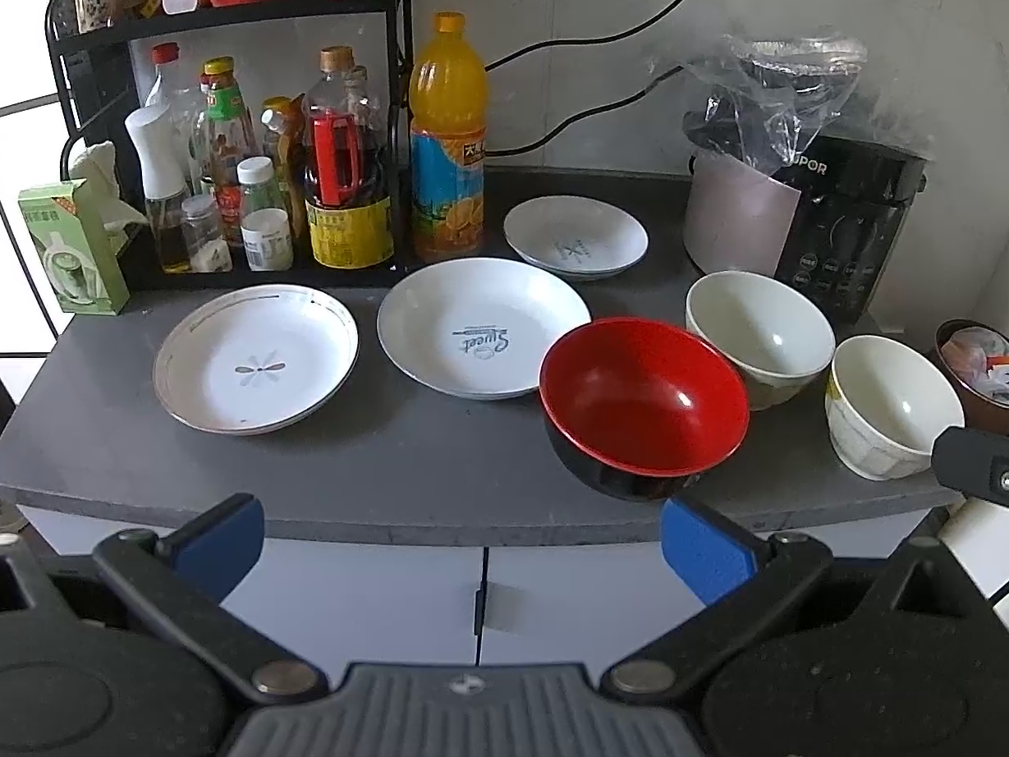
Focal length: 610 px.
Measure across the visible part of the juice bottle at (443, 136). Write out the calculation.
Real span ≈ 7.4 cm
Edges: (412, 136), (483, 136)
Apparent span = 483 − 412 = 71 px
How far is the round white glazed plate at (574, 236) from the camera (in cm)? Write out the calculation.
Real span ≈ 17.4 cm
Edges: (506, 238), (647, 238)
Apparent span = 647 − 506 = 141 px
Depth = focal length × real span / apparent span = 610 × 17.4 / 141 = 75.3 cm
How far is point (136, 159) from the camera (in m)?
0.72
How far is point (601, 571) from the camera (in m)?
0.52
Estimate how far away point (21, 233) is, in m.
0.87
